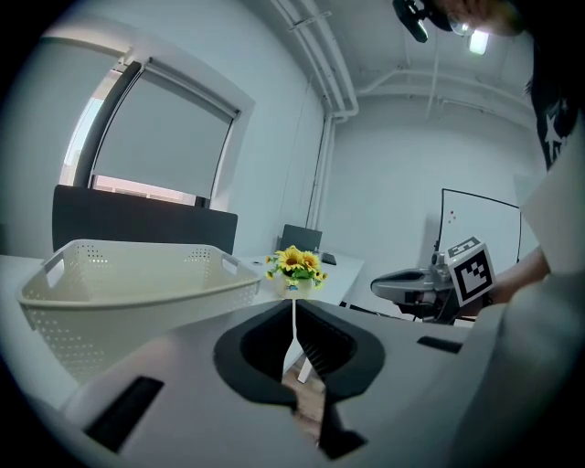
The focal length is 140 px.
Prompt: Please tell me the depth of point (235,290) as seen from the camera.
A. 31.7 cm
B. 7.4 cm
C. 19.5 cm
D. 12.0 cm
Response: C

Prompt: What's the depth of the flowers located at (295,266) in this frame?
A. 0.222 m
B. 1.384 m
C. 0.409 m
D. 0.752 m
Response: C

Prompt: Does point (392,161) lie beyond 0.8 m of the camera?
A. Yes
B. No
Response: A

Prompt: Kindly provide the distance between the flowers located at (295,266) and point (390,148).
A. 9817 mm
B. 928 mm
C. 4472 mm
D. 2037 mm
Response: D

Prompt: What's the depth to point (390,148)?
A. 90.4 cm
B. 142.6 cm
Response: B

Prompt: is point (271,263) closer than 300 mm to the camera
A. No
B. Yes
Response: A

